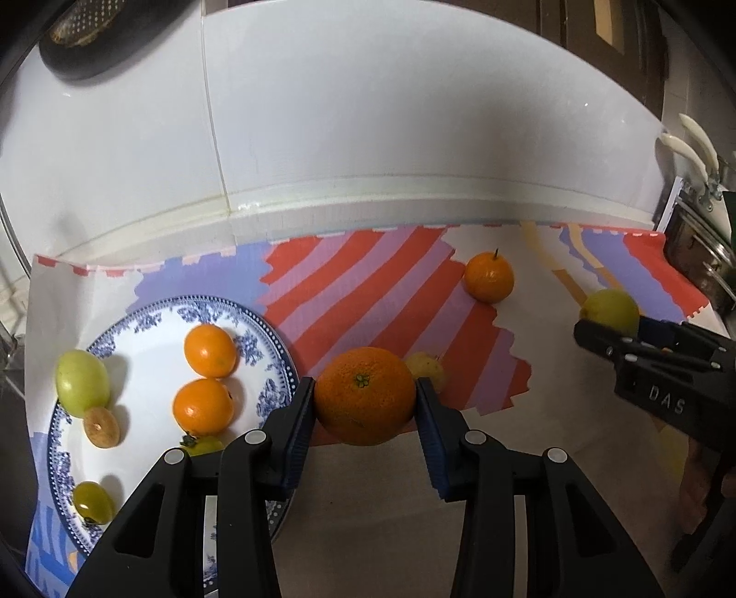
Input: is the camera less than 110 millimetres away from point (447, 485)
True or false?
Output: True
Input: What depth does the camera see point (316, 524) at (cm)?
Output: 10.4 centimetres
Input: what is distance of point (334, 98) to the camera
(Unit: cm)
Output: 18.6 centimetres
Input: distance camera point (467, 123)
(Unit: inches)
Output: 8.4 inches
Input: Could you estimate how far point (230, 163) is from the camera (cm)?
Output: 20.9 centimetres
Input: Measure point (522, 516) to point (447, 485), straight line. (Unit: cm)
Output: 8.9 centimetres
